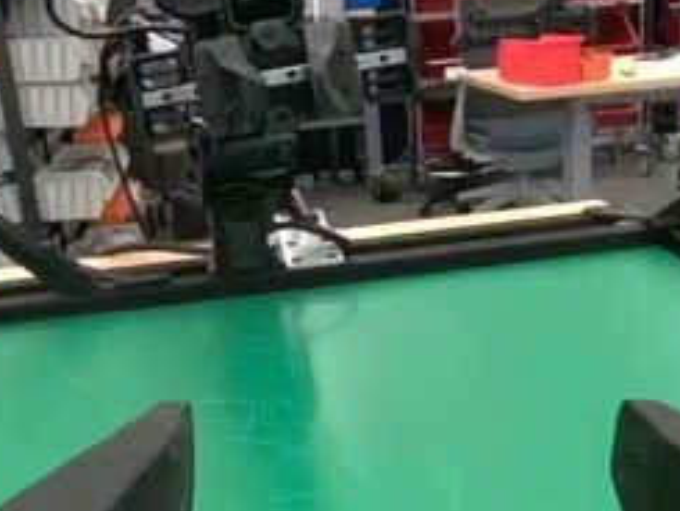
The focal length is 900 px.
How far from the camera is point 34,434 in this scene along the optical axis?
0.527 m

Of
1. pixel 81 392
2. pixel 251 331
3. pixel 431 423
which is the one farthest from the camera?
pixel 251 331

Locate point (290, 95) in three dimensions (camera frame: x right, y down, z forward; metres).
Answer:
(-0.033, -0.103, 0.585)

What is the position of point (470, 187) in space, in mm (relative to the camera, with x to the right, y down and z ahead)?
(528, -275, 3681)

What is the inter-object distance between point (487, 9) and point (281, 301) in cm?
265.4

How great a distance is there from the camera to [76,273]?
0.724m

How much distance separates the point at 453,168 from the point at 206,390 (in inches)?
127.11

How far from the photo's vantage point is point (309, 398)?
0.547 metres

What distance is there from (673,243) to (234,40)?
0.421 m

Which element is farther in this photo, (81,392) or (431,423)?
(81,392)

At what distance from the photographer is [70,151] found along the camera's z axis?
311.5 centimetres

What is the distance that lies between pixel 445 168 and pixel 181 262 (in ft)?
9.938

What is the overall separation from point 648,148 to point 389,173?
1.126 meters

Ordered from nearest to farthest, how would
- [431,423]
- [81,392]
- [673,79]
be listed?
[431,423] < [81,392] < [673,79]

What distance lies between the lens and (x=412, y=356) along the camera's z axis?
59.6 cm

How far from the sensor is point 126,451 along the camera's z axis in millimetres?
88

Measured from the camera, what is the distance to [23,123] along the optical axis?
2.889 meters

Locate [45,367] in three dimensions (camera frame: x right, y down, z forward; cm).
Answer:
(-20.9, 8.0, 62.7)

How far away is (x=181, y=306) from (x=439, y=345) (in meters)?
0.231

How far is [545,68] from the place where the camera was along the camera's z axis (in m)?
2.706

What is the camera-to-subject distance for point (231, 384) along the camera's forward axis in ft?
1.897

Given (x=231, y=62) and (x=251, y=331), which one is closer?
(x=231, y=62)

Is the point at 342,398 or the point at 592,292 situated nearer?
the point at 342,398
